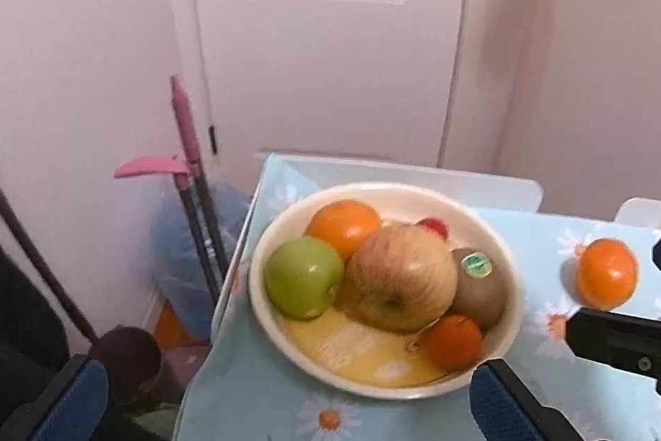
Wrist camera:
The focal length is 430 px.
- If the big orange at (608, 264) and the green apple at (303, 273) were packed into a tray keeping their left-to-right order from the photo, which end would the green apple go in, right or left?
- left
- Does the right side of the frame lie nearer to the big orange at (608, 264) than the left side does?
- yes
